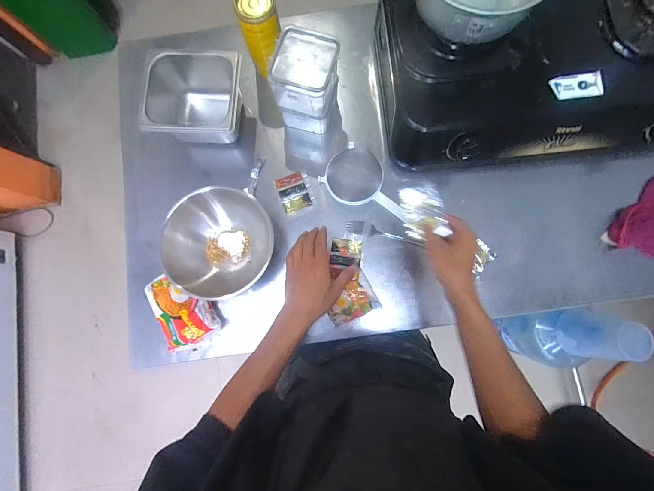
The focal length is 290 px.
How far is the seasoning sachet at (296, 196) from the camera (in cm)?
57.7
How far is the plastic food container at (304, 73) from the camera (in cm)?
53.7
